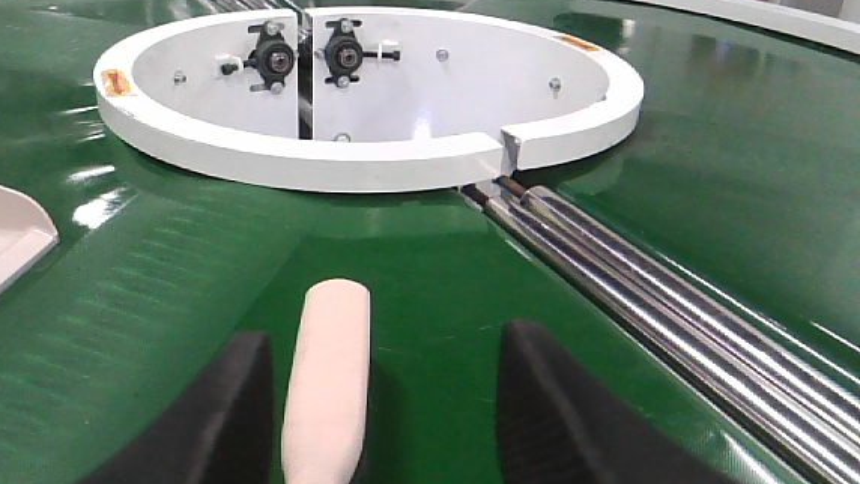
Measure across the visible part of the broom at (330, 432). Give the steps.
Physical size ≈ 3.6 cm
Opposite edges: (283, 426), (364, 437)
Apparent size = √((364 − 283)² + (437 − 426)²) = 82 px
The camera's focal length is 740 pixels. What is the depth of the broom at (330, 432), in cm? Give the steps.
Distance = focal length × physical size / apparent size = 740 × 3.6 / 82 = 32.5 cm
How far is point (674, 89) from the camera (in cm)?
100.7
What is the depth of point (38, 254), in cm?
54.8
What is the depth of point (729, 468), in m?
0.40
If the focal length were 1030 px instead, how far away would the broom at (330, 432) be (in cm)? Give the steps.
Distance = focal length × physical size / apparent size = 1030 × 3.6 / 82 = 45.2 cm
